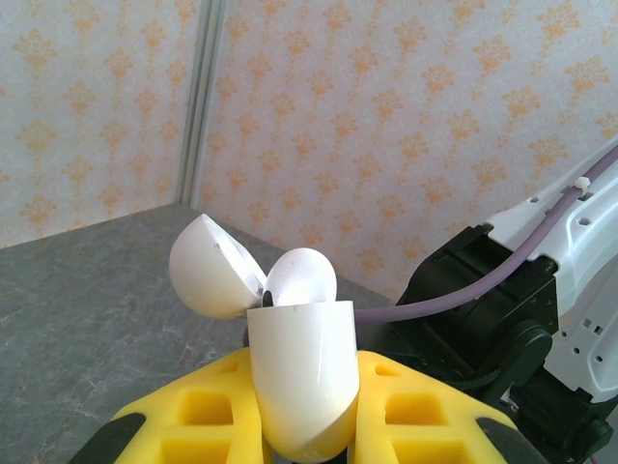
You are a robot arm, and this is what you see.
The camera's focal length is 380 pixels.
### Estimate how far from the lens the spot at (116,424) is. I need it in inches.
2.4 inches.

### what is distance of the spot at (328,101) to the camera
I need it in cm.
75.0 centimeters.

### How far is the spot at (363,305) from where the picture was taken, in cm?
69.5 centimeters.

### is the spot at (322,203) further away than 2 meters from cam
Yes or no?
No.

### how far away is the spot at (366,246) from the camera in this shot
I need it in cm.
79.5 centimeters.

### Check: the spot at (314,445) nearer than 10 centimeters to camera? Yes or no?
Yes.

